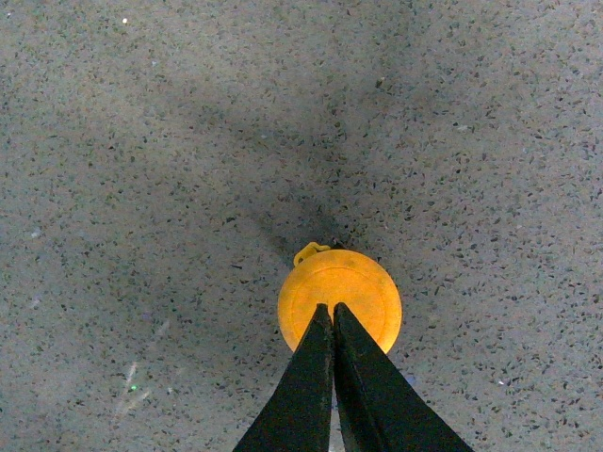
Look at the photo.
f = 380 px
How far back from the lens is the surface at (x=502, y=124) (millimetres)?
173 mm
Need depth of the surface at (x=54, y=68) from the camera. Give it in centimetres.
20.2 cm
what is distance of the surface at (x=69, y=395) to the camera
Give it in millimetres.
202 mm
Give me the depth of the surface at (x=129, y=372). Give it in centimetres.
19.7 cm
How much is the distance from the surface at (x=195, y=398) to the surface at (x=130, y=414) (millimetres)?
38 mm
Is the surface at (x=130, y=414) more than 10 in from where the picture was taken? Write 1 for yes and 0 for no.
0
